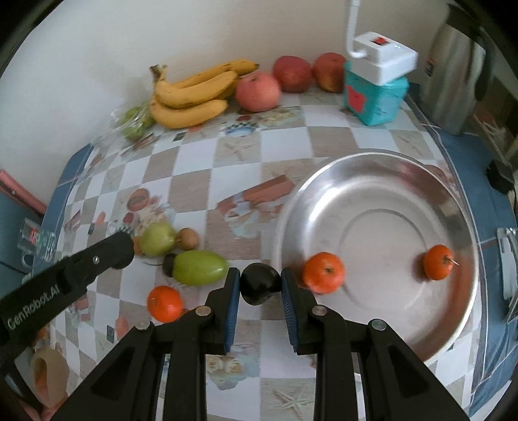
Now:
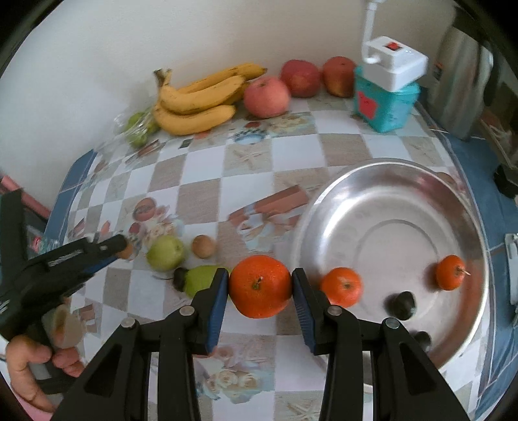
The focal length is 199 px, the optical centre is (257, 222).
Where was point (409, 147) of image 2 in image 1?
[398, 140]
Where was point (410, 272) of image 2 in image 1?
[395, 261]
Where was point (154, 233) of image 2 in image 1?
[147, 222]
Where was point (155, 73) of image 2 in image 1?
[152, 69]
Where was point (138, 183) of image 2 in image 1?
[132, 174]
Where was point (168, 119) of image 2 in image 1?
[163, 113]
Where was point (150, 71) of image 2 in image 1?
[146, 67]
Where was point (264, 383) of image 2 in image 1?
[250, 369]
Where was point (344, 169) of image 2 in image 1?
[329, 159]
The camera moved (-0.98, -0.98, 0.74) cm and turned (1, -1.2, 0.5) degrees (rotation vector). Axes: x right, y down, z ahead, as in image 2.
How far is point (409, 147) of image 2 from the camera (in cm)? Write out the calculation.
Same point in image 1: (398, 140)
Lens distortion: too large to triangulate
Estimated depth ~ 21.1 cm
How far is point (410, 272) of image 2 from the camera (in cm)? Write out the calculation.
Same point in image 1: (395, 261)
Lens distortion: too large to triangulate
Estimated depth ~ 15.6 cm
